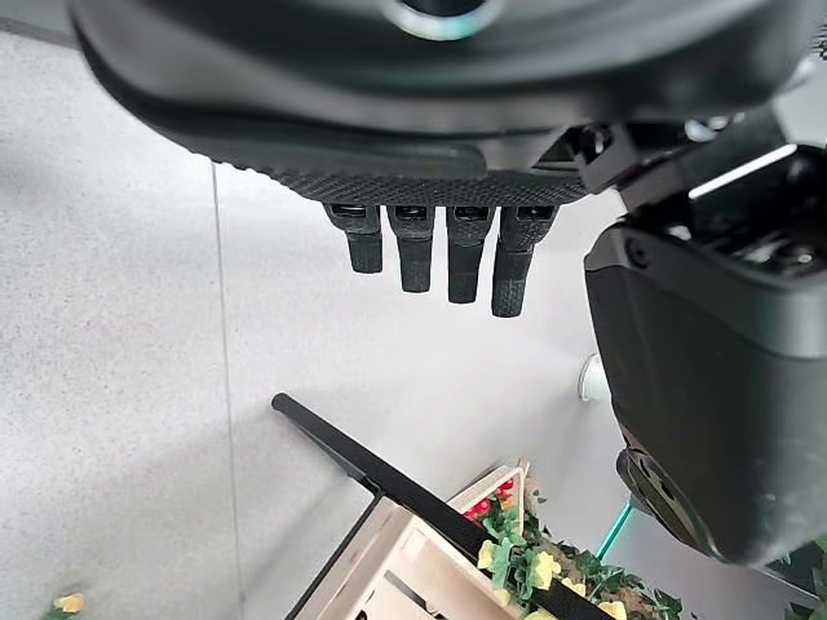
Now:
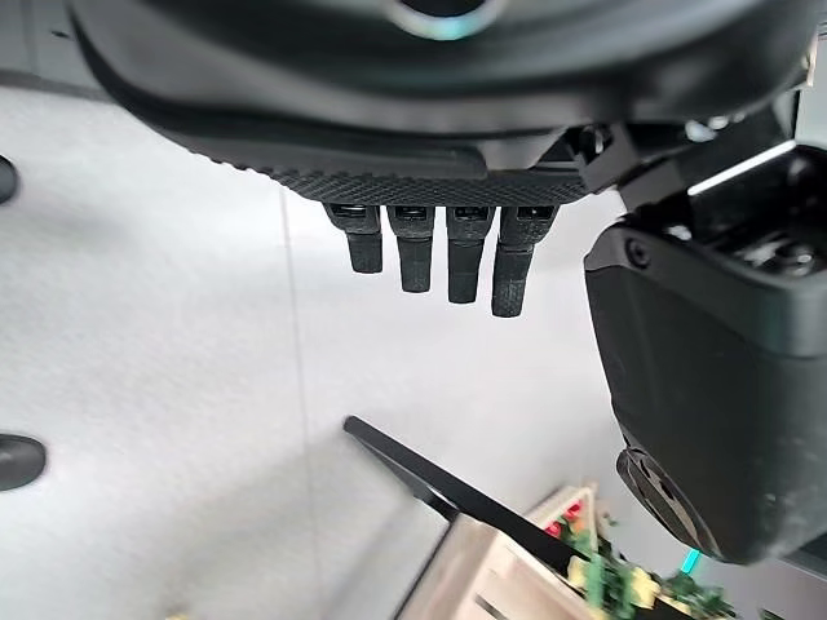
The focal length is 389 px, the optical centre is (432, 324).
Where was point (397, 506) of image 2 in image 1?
[327, 485]
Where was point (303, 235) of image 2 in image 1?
[233, 199]
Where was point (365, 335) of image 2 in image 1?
[300, 310]
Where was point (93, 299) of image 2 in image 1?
out of view
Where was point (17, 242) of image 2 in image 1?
out of view
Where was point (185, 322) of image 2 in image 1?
[89, 284]
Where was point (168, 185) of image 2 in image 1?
[74, 128]
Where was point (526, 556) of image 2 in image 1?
[438, 538]
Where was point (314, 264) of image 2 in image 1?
[246, 231]
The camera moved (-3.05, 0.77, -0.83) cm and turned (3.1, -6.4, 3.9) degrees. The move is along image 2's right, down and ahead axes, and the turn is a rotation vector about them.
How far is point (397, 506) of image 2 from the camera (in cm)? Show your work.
Same point in image 1: (327, 485)
Lens distortion: small
With the camera's turn undone = (327, 485) rotated by (-3.1, 6.4, -3.9) degrees = (382, 512)
Parallax in x = 382 - 397 = -15 px
Pixels from centre = 382 - 432 = -50 px
Depth = (focal length * move right - pixels from centre * move ahead) / parallax = (389 * (-3.05) - (-50) * (-0.83)) / (-15) = (-1186.45 - 41.5) / (-15) = -1227.95 / (-15) = 81.9 cm
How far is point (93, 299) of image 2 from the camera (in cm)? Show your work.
Same point in image 1: out of view, so can't triangulate
Estimated depth: about 47.2 cm
